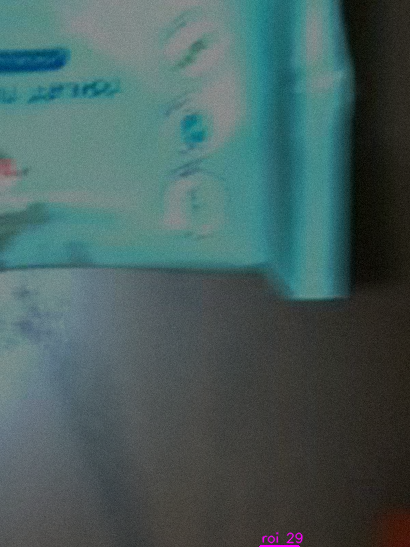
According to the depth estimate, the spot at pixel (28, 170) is 0.183 meters from the camera.
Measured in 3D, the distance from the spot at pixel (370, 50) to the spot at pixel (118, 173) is 0.060 meters.
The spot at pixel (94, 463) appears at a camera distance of 0.201 meters.
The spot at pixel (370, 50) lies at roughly 0.189 meters from the camera.
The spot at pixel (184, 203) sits 0.178 meters from the camera.
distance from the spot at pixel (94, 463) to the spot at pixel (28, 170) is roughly 0.066 meters
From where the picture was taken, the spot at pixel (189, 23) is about 0.177 meters away.
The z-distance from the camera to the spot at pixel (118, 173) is 0.180 meters.
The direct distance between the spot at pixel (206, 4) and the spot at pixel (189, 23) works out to 0.005 meters.
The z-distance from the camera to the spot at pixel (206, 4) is 0.177 meters.
